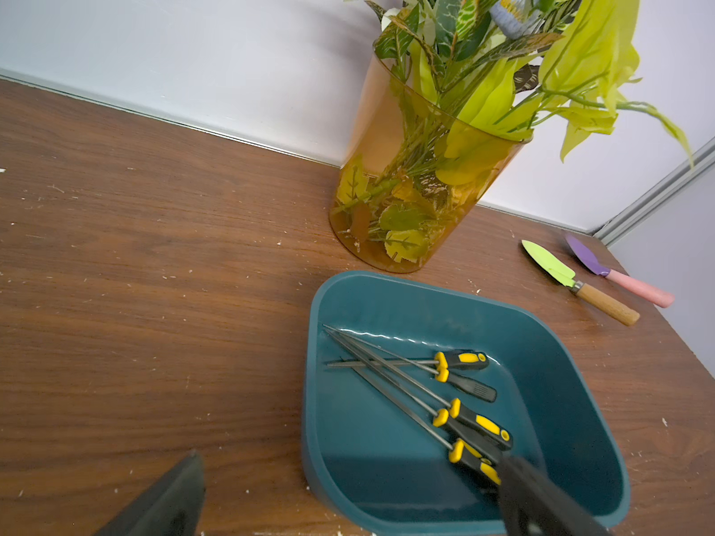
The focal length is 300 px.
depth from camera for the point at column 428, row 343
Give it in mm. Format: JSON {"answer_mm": 307}
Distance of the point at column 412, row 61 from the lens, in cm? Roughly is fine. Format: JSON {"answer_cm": 27}
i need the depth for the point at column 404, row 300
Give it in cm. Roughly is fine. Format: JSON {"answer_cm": 28}
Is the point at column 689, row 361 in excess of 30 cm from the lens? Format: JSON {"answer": true}
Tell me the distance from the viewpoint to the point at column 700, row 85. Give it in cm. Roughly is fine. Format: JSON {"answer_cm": 52}
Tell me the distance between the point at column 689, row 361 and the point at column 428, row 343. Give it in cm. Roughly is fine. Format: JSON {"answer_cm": 54}
